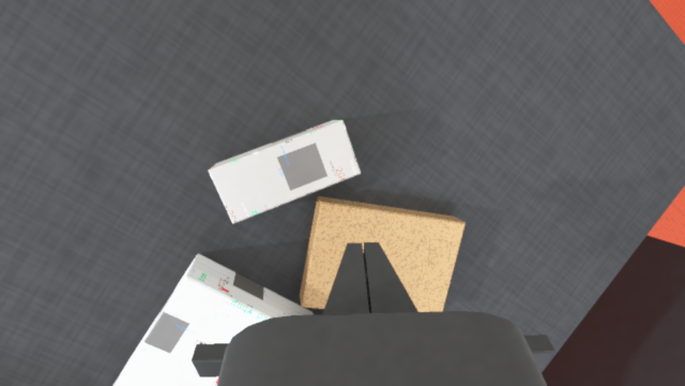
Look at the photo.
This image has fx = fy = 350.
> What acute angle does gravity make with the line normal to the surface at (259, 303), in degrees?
90
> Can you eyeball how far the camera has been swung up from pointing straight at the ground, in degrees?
17
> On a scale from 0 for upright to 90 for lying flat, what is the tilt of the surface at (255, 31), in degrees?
90
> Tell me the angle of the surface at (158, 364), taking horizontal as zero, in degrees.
0
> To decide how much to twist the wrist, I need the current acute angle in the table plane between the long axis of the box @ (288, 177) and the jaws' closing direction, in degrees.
19
